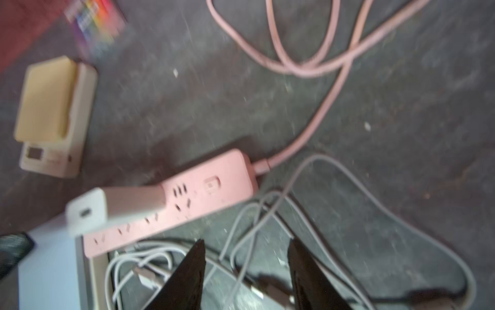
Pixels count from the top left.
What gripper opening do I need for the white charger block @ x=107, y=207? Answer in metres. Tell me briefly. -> To fit around the white charger block @ x=107, y=207, the fingers should spread 0.029 m.
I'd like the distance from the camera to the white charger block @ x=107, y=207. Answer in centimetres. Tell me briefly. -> The camera is separated from the white charger block @ x=107, y=207 by 12.9 cm.
